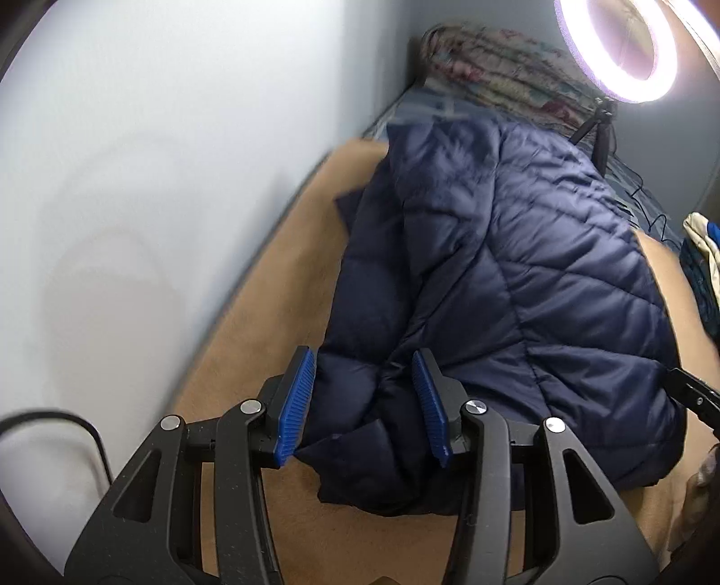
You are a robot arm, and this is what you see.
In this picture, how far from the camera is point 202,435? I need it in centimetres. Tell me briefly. 6.6 centimeters or so.
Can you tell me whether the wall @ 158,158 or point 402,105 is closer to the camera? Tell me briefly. Should be the wall @ 158,158.
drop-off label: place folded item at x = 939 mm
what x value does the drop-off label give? The label gives x = 939 mm.
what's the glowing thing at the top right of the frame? It's a lit ring light on a small stand.
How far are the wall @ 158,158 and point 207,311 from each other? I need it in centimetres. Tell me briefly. approx 10.1 centimeters
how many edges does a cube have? A cube has 12 edges.
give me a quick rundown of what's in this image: A gripper with blue finger pads is over a navy quilted jacket lying on a tan surface next to a white wall, with a lit ring light and folded floral bedding behind.
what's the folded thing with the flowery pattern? a folded quilt or blanket
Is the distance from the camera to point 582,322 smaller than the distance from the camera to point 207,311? yes
